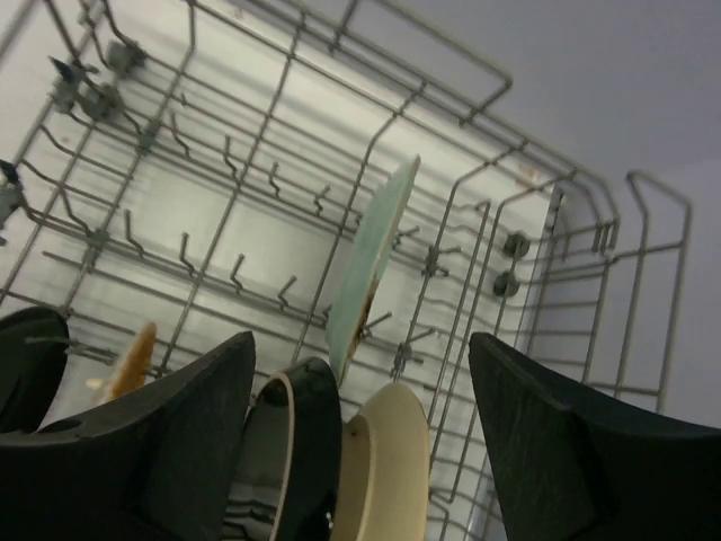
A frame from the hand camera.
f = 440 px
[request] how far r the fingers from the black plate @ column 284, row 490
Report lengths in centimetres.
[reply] 14.1
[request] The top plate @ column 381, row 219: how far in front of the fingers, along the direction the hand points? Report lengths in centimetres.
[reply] 14.4
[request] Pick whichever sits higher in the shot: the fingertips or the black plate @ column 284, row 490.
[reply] the fingertips
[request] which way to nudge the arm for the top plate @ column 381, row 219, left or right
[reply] right
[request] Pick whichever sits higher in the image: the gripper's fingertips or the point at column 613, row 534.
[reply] the gripper's fingertips
